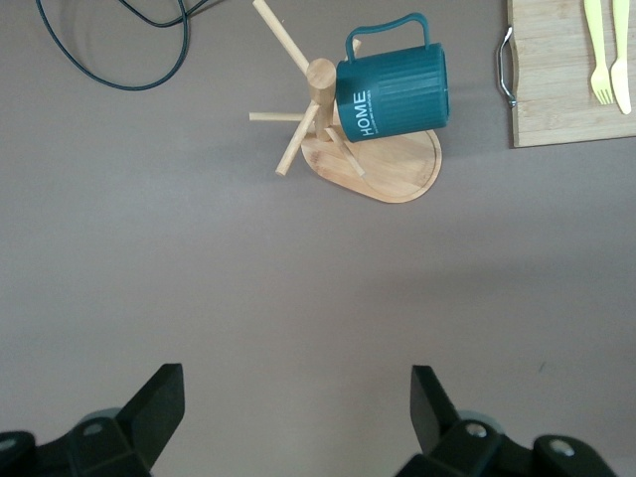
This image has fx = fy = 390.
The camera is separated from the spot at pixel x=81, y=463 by 3.6 in.
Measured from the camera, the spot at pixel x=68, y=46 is 23.2 in away.
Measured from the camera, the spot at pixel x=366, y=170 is 23.4 in away.
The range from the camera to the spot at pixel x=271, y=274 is 24.4 in.
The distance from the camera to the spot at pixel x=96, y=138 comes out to 23.7 in.
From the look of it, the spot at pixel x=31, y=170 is 24.0 in from the camera.
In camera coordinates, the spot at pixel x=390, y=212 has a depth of 23.9 in.
